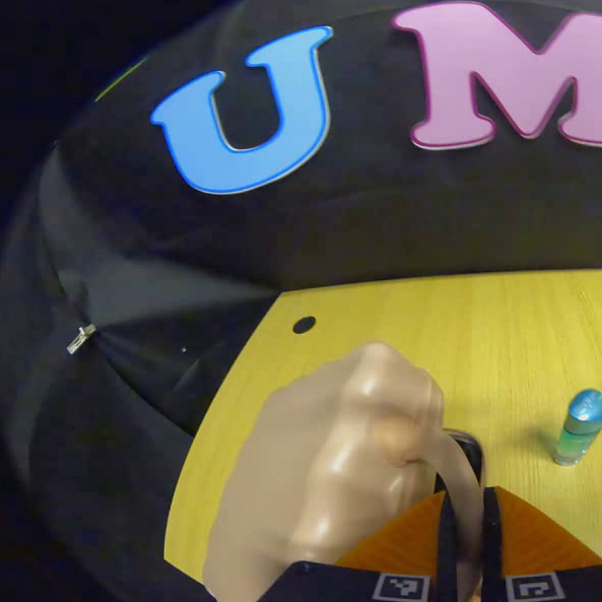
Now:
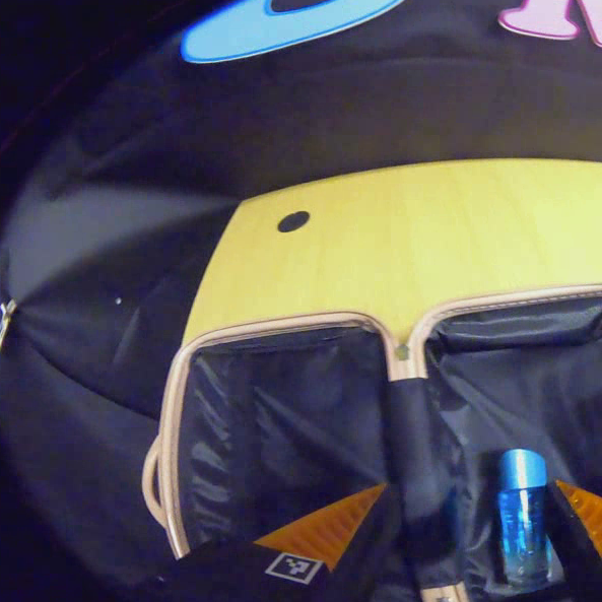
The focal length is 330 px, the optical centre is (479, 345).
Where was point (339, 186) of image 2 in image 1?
[343, 295]
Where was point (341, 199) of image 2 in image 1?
[340, 310]
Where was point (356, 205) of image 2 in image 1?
[351, 315]
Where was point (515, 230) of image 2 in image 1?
[455, 352]
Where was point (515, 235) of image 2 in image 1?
[453, 356]
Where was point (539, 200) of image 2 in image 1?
[497, 319]
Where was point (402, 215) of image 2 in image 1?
[376, 330]
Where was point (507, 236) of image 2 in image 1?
[445, 357]
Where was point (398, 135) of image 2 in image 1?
[378, 258]
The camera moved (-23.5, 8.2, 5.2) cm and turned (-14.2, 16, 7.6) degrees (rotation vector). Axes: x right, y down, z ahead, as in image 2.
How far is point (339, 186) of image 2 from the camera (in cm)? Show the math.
Match in image 1: (343, 295)
Lens distortion: too large to triangulate
Estimated depth ≈ 45.6 cm
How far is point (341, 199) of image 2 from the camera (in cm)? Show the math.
Match in image 1: (340, 310)
Lens distortion: too large to triangulate
Estimated depth ≈ 44.0 cm
